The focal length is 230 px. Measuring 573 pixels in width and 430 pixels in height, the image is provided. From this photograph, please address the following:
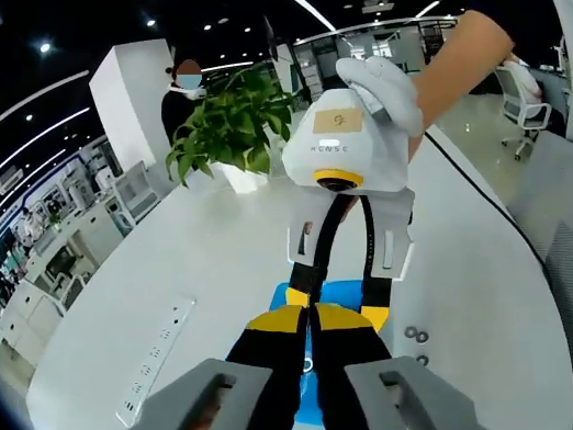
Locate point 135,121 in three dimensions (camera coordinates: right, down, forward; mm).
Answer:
(-1980, -1153, 2344)

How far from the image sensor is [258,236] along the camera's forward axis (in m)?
0.491

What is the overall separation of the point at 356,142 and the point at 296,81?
6.299 feet

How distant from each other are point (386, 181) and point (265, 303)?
0.283 m

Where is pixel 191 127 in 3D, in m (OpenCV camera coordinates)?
(-0.272, -0.240, 0.582)

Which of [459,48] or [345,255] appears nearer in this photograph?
[459,48]

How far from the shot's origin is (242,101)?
548 millimetres

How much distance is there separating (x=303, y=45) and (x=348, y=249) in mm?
6297

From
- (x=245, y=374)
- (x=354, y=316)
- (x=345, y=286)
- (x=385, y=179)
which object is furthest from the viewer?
(x=345, y=286)

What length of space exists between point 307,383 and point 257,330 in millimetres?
197

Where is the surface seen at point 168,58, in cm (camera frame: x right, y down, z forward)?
(-189.7, -234.6, 262.9)

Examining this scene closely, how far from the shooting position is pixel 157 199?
7.270ft

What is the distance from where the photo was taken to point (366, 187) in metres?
0.127

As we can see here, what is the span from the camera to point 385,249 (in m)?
0.150

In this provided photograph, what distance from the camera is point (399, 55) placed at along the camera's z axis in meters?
4.249

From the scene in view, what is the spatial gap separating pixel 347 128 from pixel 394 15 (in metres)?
6.451

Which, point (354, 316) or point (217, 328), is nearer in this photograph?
point (354, 316)

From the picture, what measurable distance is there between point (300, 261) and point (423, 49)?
253.77 inches

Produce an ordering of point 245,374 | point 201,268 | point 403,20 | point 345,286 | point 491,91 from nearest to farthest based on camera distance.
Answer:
point 245,374 → point 345,286 → point 201,268 → point 491,91 → point 403,20

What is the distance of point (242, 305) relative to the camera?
0.348 m

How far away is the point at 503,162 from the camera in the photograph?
1.405m

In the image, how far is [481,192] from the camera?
331mm

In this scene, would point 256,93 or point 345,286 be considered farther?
point 256,93
